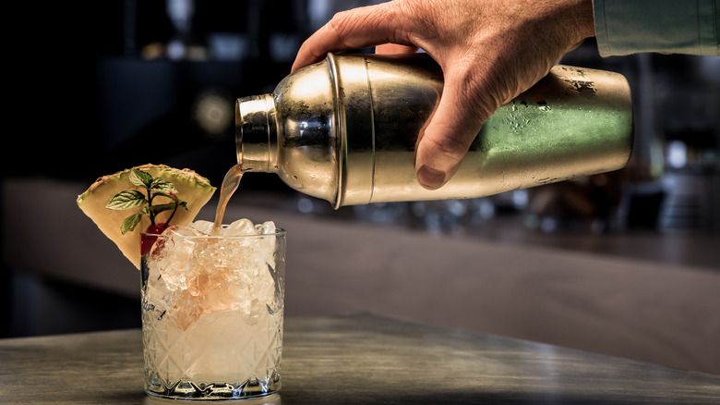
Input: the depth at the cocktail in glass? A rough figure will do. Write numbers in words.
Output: seven hundred fifty millimetres
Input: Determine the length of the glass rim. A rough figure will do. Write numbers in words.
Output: eighty-one millimetres
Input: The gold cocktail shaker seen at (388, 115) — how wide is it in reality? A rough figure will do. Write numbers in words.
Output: seventy-eight millimetres
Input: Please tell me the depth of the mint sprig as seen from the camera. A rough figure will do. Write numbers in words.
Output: seven hundred sixty-eight millimetres
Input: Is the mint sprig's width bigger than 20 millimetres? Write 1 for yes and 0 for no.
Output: 1
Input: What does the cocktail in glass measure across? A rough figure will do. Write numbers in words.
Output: seventy-five millimetres
